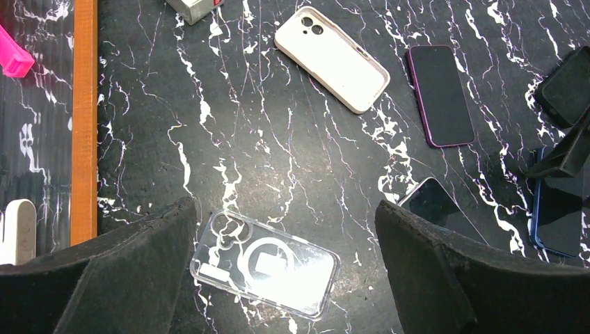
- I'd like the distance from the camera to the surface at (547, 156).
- 38.6 cm
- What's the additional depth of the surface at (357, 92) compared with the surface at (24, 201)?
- 12.7 cm
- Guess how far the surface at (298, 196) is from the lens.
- 34.6 cm
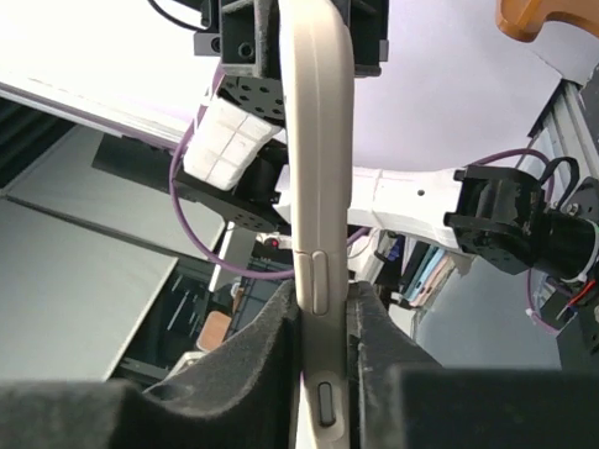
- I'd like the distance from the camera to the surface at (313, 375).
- 12.2 cm
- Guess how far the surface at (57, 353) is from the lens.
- 286.7 cm
